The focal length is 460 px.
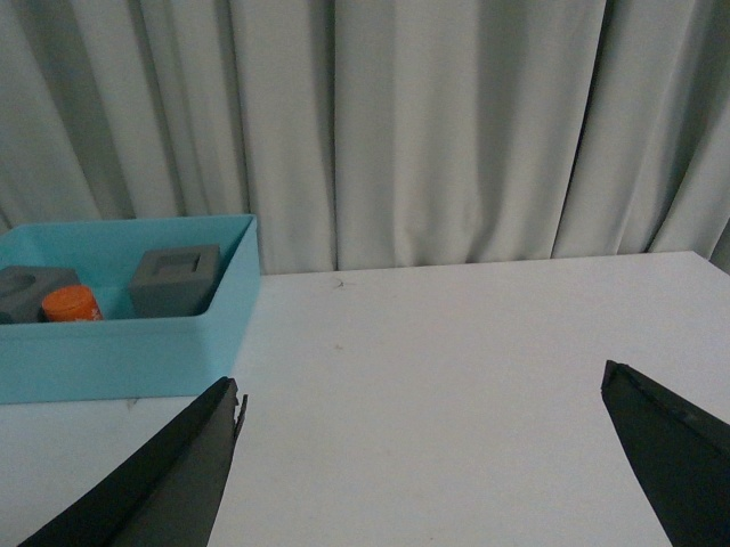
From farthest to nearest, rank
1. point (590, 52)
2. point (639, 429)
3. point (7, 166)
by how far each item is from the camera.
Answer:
1. point (7, 166)
2. point (590, 52)
3. point (639, 429)

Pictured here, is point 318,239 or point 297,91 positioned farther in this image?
point 318,239

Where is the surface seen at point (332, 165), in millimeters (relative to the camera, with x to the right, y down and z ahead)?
(-44, -151, 606)

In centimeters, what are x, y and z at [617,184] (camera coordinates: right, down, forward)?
(34.6, -13.0, 61.9)

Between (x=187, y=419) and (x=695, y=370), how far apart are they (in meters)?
0.557

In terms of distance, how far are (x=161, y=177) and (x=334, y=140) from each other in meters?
0.229

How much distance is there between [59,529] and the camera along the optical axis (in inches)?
2.41

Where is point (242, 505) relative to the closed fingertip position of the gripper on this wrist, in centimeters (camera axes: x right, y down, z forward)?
(-10.6, 15.8, 25.9)

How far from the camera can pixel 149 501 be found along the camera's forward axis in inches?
2.62

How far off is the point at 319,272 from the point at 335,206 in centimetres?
10.4

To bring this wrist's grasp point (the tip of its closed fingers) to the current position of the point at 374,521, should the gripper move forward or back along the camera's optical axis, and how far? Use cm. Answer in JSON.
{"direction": "forward", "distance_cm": 24.5}

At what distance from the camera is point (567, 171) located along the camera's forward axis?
603mm

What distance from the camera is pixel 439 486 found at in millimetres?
370

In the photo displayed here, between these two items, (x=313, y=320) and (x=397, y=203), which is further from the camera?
(x=397, y=203)

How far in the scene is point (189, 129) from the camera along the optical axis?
54.7cm

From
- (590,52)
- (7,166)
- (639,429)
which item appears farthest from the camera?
(7,166)

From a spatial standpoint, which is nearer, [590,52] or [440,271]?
[590,52]

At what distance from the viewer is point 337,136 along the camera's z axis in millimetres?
572

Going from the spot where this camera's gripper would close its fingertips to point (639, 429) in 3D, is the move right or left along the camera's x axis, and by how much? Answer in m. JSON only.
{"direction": "right", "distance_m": 0.046}

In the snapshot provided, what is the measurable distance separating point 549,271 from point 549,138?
0.193 m

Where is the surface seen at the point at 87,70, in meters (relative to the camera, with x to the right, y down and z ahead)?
(-0.323, -0.243, 0.522)

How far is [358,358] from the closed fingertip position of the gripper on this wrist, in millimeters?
415

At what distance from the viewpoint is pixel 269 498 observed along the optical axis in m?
0.364

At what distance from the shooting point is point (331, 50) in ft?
1.767

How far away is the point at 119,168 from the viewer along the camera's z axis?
0.586m

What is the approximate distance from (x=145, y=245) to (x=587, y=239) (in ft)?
2.085

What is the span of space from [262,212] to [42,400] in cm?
32.5
